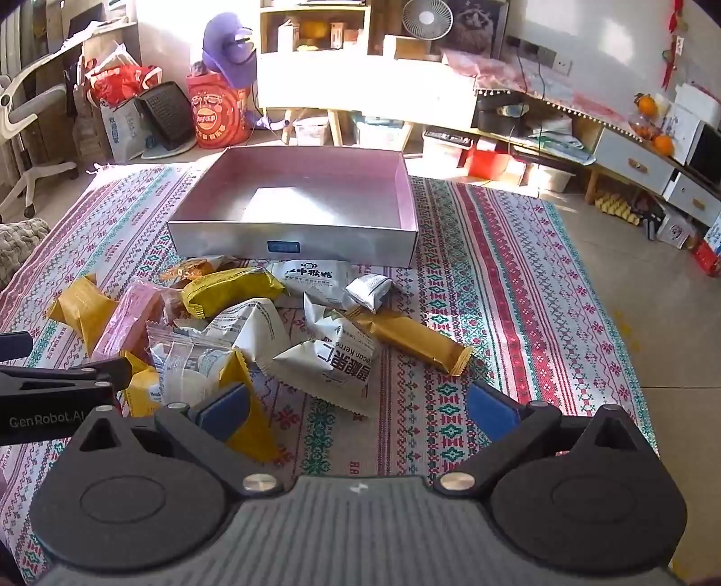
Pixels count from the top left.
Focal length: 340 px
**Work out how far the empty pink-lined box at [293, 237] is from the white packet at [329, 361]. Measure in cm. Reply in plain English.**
A straight line from the empty pink-lined box at [293, 237] to the white packet at [329, 361] would be 14.8 cm long.

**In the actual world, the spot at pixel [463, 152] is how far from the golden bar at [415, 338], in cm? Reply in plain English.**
The spot at pixel [463, 152] and the golden bar at [415, 338] sit about 117.2 cm from each other.

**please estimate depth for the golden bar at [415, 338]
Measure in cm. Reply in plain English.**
The depth of the golden bar at [415, 338] is 25.7 cm.

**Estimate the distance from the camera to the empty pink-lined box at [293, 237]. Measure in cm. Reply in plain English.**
The camera is separated from the empty pink-lined box at [293, 237] by 30.2 cm.

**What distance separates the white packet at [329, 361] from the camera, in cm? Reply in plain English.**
The range from the camera to the white packet at [329, 361] is 19.9 cm.

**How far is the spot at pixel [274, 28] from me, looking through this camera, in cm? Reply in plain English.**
The spot at pixel [274, 28] appears at a camera distance of 86.0 cm.

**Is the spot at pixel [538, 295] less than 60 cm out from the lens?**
yep

